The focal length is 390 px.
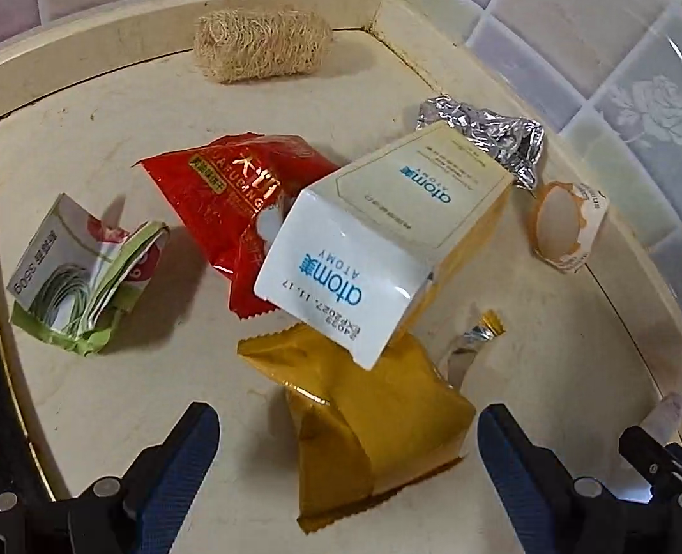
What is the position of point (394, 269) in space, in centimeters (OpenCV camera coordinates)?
(1.5, -0.2, 11.0)

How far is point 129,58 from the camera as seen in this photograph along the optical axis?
0.644 feet

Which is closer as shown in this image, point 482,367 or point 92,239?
point 92,239

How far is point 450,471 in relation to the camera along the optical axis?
0.150 meters

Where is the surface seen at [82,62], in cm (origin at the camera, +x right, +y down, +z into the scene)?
(-15.7, -13.2, 17.5)

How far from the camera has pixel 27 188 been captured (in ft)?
0.492

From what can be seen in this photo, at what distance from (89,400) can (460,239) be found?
14.7 centimetres

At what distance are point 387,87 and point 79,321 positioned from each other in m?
0.235

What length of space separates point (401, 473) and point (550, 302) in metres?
0.141

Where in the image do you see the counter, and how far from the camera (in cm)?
(119, 107), 18.6 cm

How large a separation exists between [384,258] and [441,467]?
0.098 meters

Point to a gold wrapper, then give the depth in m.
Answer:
(380, 426), 0.124 m

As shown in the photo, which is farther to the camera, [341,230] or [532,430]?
[532,430]

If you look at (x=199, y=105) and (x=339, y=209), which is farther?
(x=199, y=105)

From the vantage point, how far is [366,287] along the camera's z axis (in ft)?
0.365

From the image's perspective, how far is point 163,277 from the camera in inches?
6.00

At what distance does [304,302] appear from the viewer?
0.117 meters

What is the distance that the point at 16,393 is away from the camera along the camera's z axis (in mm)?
113

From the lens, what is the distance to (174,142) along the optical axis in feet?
0.606
